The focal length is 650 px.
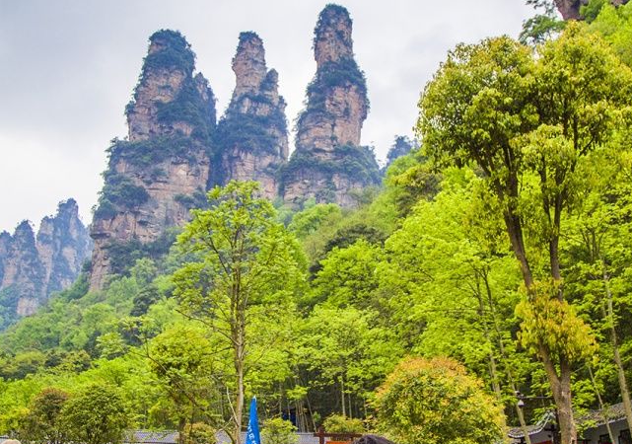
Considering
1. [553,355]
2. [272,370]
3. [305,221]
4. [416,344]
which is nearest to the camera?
[553,355]

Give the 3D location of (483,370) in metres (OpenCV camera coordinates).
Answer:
(5.69, 5.06, 22.25)

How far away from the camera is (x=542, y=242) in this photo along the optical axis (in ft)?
41.5

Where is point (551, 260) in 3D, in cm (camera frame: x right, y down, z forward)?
(440, 74, 1234)

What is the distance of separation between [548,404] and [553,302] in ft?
52.8

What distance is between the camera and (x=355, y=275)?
3967cm

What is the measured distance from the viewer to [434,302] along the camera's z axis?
21.9 metres

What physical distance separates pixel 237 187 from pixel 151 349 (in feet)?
26.6

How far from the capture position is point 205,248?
58.1 feet

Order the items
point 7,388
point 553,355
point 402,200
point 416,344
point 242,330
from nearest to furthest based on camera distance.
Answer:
point 553,355 → point 242,330 → point 416,344 → point 402,200 → point 7,388

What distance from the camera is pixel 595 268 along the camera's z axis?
59.5ft

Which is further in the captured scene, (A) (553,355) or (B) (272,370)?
(B) (272,370)

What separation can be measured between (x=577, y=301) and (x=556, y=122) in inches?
466

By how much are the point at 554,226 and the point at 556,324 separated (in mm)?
1829

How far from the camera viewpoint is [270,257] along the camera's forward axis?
1755cm

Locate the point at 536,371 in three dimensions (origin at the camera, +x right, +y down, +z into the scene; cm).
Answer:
(710, 482, 2114)

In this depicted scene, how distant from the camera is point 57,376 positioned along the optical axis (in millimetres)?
51411

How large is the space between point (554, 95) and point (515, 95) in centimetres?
71

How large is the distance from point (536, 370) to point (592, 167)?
11.1 meters

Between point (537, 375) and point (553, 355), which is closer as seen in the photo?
point (553, 355)

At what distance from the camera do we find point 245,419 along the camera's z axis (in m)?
41.9

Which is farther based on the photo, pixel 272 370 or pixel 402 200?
pixel 402 200

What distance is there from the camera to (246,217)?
1764 cm
